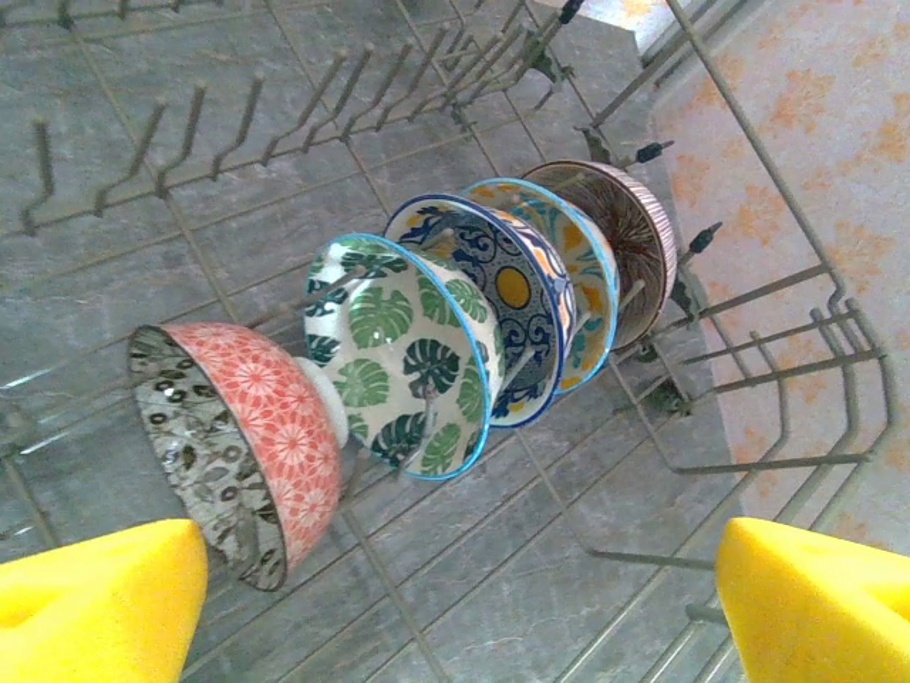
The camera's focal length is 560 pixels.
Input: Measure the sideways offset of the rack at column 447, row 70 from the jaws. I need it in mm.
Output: left by 11 millimeters
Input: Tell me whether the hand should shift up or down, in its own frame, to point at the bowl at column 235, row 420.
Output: down
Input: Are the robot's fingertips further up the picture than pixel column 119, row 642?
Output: yes
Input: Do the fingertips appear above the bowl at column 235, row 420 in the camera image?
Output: no
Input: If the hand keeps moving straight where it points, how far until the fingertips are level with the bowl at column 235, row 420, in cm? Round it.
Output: 8 centimeters
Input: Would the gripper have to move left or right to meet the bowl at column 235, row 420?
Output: left
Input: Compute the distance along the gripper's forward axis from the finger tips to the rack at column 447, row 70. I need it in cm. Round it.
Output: 41 centimeters
